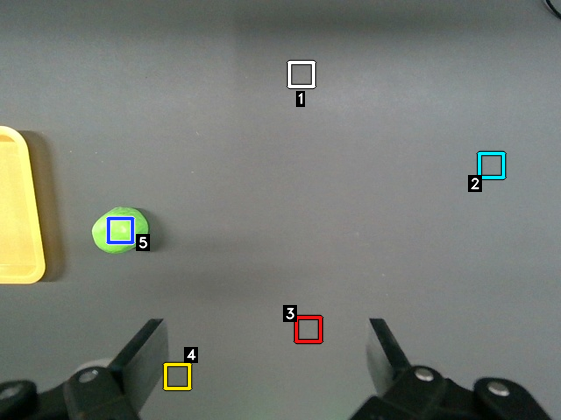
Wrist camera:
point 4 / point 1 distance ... 0.586 metres
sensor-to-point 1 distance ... 0.528 metres
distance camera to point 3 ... 0.611 metres
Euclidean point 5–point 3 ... 0.360 metres
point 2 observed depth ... 0.544 metres
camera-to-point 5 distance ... 0.519 metres
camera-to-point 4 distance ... 0.639 metres
